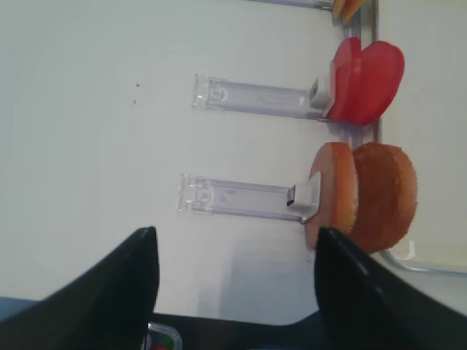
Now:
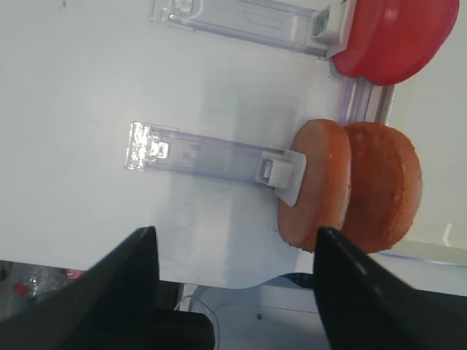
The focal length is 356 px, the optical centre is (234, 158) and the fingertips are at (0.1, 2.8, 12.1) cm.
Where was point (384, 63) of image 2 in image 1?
[363, 104]
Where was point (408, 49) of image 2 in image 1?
[377, 91]
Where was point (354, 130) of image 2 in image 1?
[355, 153]
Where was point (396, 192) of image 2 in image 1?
[395, 178]
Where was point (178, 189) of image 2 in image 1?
[220, 228]
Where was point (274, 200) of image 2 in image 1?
[302, 231]
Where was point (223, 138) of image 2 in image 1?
[253, 183]
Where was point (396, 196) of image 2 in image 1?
[396, 181]
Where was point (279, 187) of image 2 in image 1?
[304, 205]
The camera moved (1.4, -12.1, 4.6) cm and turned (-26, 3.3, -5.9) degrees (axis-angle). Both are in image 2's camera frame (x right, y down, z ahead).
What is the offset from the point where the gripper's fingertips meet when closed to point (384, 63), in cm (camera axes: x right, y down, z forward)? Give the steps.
Same point in image 1: (363, 104)
Lens distortion: small
Corrected for the turn = (363, 104) rotated by (26, -3.3, 5.9) degrees = (377, -67)
Disparity in y = -67 - 63 = -130 px
Pixels from centre = -67 - 158 = -225 px
Depth = (focal length * move down - pixels from centre * move ahead) / disparity = (356 * (-12.1) - (-225) * 4.6) / (-130) = (-4307.6 - (-1035)) / (-130) = -3272.6 / (-130) = 25.2 cm
Right of the camera = (x - centre x) * depth / focal length = (384 - 234) * 25.2 / 356 = 10.6 cm
Down from the camera = (y - centre y) * depth / focal length = (63 - 158) * 25.2 / 356 = -6.7 cm
Offset = (right, down, depth) - fingertips = (10.6, -6.7, 25.2) - (0.1, 2.8, 12.1) = (10.5, -9.5, 13.1) cm
Between the fingers? no
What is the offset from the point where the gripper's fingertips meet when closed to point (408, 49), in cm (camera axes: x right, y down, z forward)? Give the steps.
Same point in image 1: (377, 91)
Lens distortion: small
Corrected for the turn = (377, 91) rotated by (26, -3.3, 5.9) degrees = (397, -83)
Disparity in y = -83 - 49 = -132 px
Pixels from centre = -83 - 158 = -241 px
Depth = (focal length * move down - pixels from centre * move ahead) / disparity = (356 * (-12.1) - (-241) * 4.6) / (-132) = (-4307.6 - (-1108.6)) / (-132) = -3199 / (-132) = 24.2 cm
Right of the camera: about 11.7 cm
Down from the camera: about -7.3 cm
Offset = (right, down, depth) - fingertips = (11.7, -7.3, 24.2) - (0.1, 2.8, 12.1) = (11.6, -10.1, 12.1) cm
Between the fingers? no
